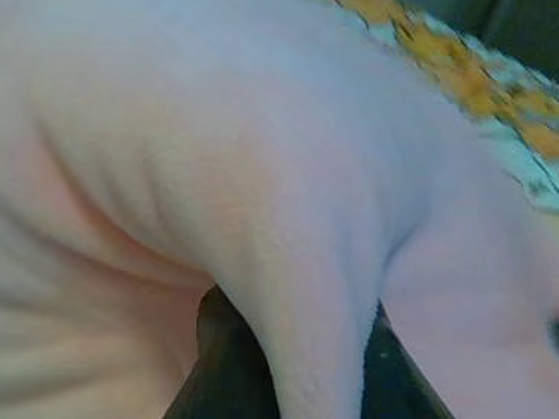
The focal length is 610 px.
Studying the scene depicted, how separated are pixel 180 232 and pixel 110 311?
54mm

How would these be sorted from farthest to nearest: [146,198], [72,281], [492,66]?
[492,66] > [72,281] > [146,198]

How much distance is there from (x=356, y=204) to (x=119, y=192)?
1.50 inches

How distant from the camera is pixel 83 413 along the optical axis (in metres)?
0.12

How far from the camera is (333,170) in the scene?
75mm

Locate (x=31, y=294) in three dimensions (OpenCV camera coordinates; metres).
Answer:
(-0.053, 0.018, 0.128)

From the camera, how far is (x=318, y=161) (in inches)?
2.93

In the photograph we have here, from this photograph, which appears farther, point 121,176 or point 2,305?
point 2,305

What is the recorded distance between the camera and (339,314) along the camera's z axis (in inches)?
2.48

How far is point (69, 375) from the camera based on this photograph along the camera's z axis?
0.13 meters

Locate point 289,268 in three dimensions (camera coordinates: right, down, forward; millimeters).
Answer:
(1, 6, 64)

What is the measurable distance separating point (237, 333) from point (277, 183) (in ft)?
0.06

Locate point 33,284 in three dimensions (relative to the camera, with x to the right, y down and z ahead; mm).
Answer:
(-53, 16, 127)

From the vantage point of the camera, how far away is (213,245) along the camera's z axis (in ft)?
0.23

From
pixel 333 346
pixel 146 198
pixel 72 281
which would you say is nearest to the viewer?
pixel 333 346

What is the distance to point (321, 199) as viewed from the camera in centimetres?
7.0

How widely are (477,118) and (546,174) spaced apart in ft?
0.40

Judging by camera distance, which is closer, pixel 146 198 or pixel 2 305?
pixel 146 198

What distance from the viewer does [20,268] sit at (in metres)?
0.13

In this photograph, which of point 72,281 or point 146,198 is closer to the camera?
point 146,198

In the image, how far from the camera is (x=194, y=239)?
2.91 inches

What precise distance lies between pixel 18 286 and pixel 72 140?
1.72 inches
